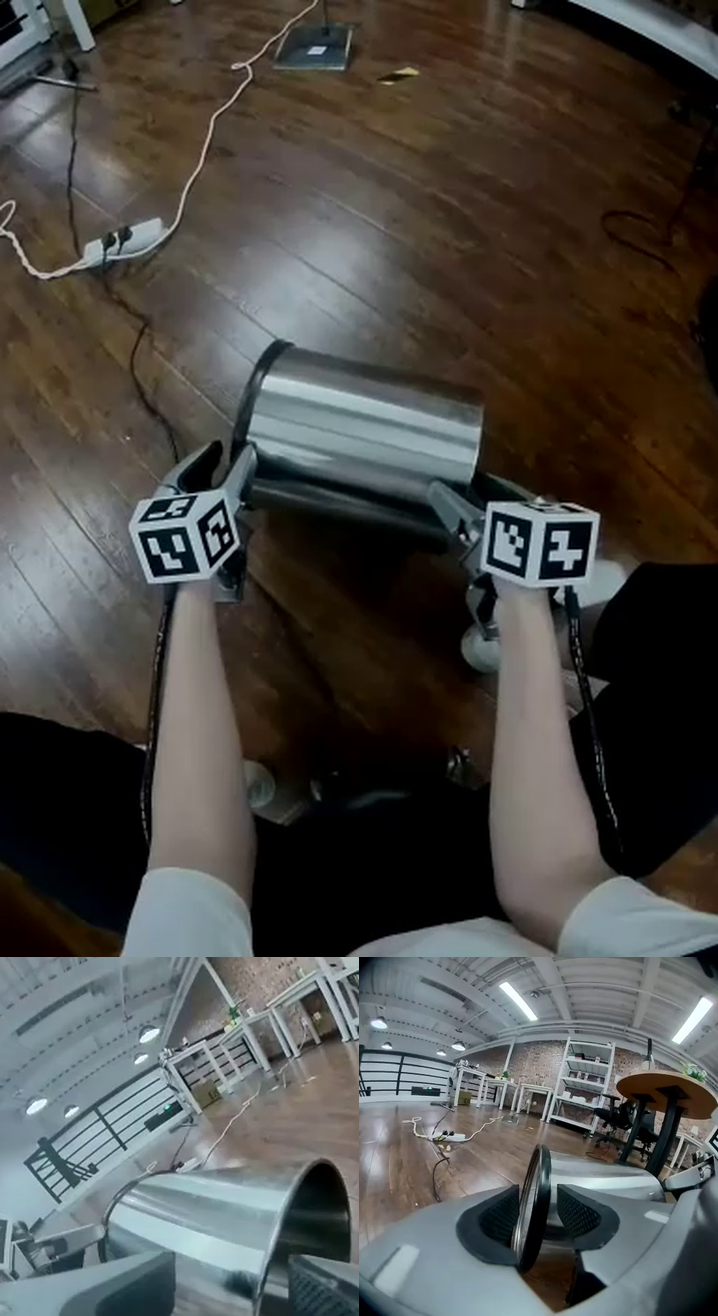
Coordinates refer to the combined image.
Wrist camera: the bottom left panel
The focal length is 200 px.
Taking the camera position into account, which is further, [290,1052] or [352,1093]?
[290,1052]

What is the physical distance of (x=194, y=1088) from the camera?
2.944 meters

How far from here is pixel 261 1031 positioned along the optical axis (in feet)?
10.573

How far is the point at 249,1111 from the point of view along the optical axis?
1.264 metres

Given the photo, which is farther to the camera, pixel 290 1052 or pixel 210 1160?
pixel 290 1052

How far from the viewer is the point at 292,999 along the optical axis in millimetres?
1810

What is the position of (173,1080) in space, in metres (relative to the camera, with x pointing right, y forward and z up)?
(-0.078, 2.520, 0.693)

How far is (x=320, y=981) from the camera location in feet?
4.408

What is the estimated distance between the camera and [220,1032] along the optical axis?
134.18 inches

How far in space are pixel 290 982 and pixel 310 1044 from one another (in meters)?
0.919

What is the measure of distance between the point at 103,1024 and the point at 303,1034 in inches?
166.95

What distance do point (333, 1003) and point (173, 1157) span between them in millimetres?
2008

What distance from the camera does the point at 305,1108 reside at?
0.776 meters

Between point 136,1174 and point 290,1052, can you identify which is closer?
point 136,1174

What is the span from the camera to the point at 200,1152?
1.136 m

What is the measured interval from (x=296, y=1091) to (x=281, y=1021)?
5.435 feet

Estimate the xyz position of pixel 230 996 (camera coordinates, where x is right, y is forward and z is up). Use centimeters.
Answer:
(80.0, 327.7, 259.8)
